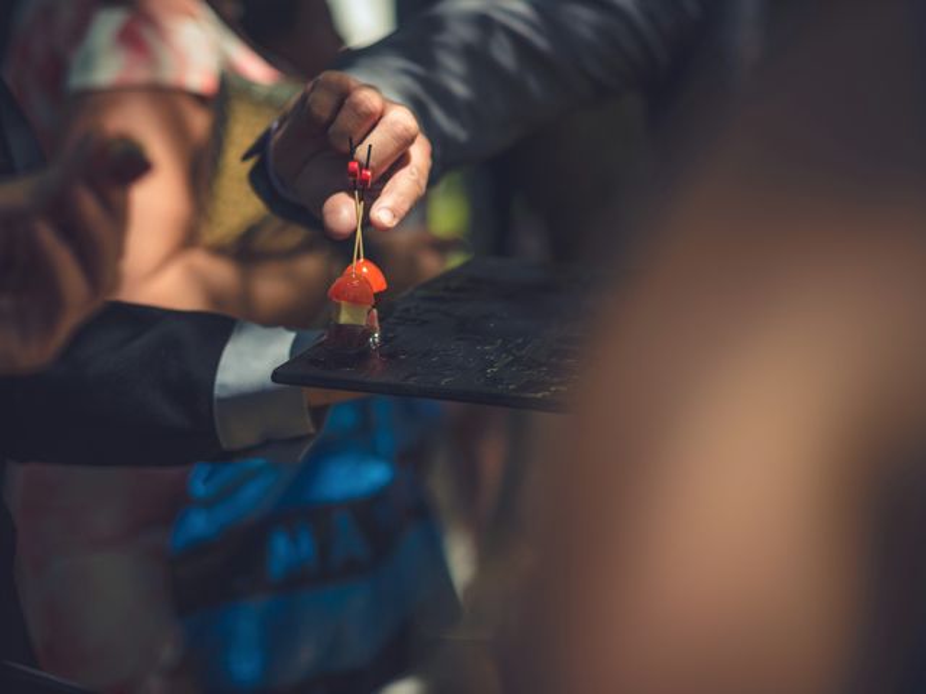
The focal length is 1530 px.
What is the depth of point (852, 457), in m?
0.576
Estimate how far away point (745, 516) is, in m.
0.585
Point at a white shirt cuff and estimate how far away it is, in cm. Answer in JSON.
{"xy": [256, 391], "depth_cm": 86.8}
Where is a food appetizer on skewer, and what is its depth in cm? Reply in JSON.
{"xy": [356, 281], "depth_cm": 77.3}
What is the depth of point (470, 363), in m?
0.756
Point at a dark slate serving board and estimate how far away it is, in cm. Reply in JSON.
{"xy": [470, 340], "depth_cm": 79.2}
